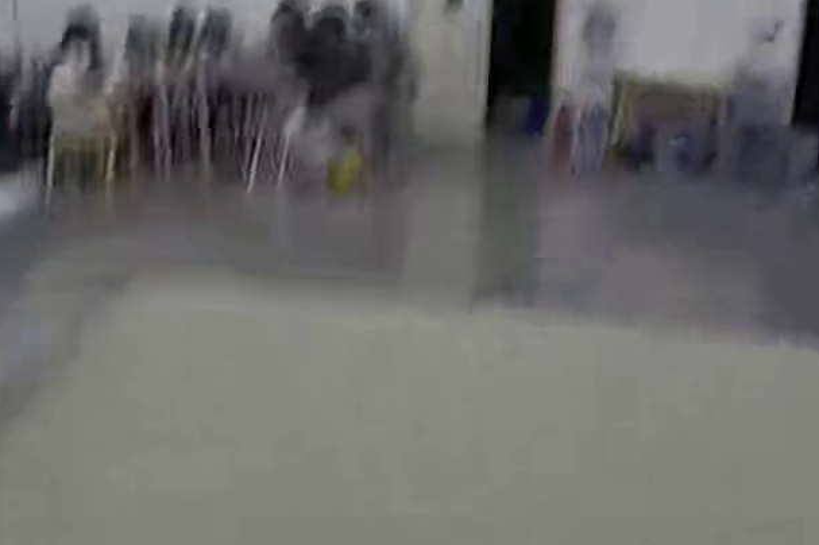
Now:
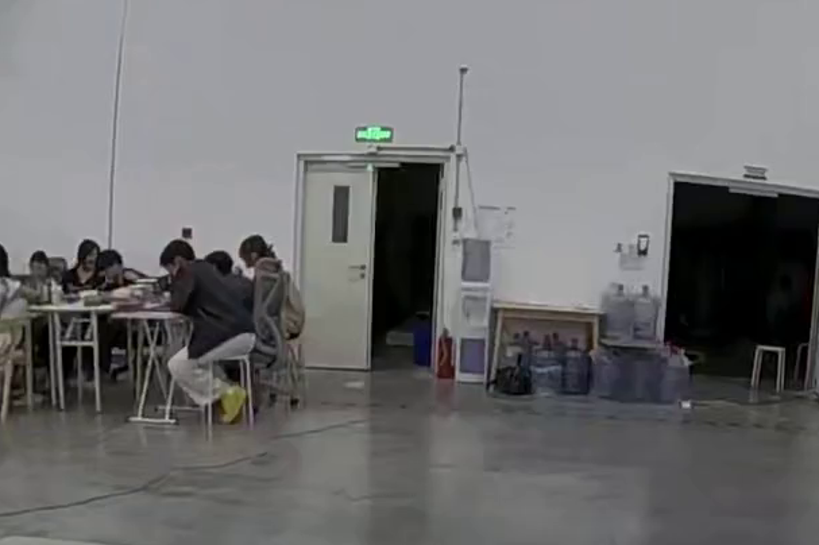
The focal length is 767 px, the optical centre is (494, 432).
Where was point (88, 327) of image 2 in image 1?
[195, 89]
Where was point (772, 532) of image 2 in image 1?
out of view
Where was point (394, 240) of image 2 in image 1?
[507, 12]
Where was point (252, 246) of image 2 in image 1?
[367, 5]
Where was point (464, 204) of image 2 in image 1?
out of view
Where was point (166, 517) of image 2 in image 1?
[291, 275]
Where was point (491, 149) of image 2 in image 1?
out of view
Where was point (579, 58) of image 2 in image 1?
out of view
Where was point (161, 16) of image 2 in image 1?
out of view
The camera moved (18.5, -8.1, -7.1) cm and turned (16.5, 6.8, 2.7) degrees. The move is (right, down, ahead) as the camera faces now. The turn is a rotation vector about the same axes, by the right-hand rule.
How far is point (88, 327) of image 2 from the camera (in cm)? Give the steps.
In image 1: (195, 89)
Lens distortion: too large to triangulate
Estimated depth ≈ 521.6 cm
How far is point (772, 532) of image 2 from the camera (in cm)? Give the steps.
In image 1: out of view, so can't triangulate
Estimated depth ≈ 346.5 cm
